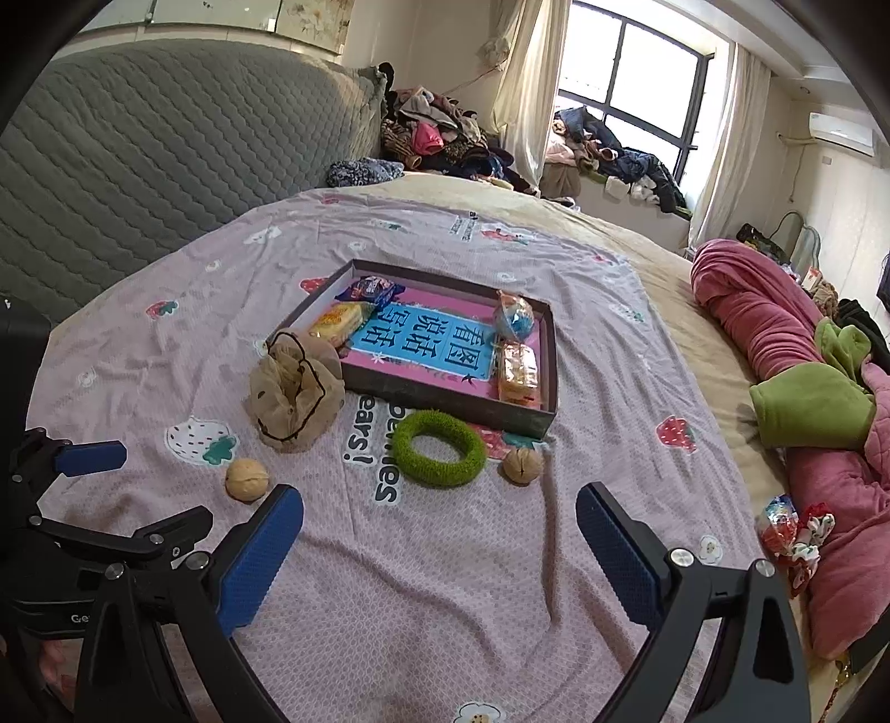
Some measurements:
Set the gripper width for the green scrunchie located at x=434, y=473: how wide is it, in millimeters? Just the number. 76
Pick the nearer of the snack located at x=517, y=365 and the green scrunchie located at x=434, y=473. green scrunchie
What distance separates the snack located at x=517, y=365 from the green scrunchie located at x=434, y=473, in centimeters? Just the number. 15.6
